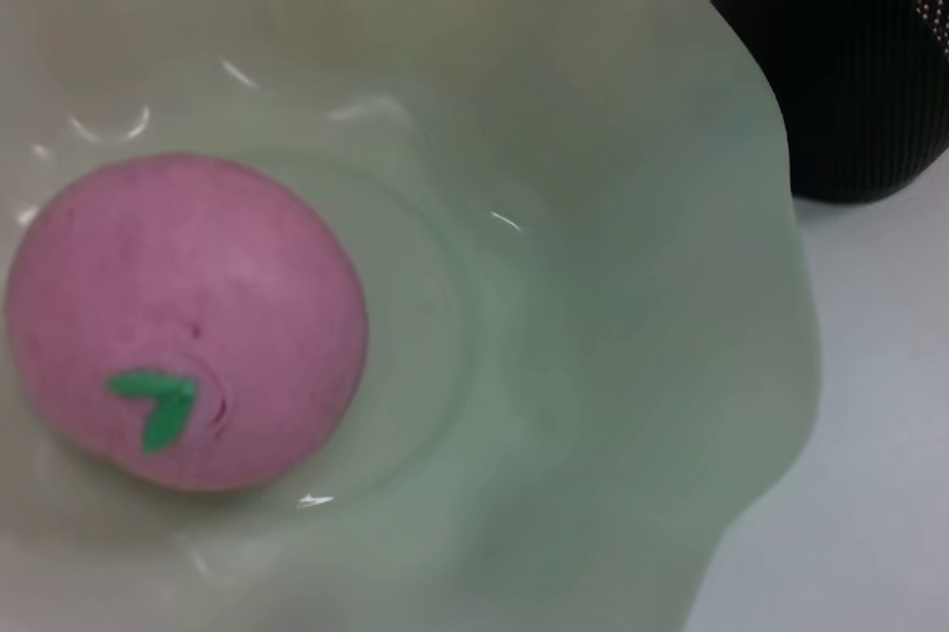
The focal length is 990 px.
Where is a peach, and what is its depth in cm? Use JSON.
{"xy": [185, 320], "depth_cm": 17.4}
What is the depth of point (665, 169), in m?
0.226
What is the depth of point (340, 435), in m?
0.229
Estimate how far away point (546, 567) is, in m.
0.203
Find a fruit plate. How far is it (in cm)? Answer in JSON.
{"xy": [654, 410], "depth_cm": 21.4}
